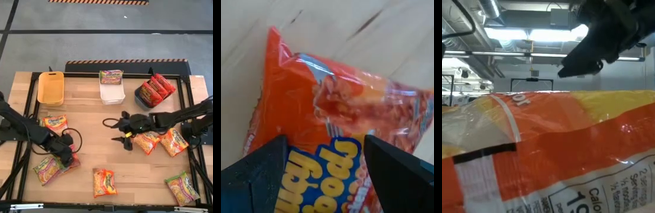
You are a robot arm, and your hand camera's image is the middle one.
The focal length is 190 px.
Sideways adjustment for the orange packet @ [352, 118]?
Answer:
right 15 millimeters
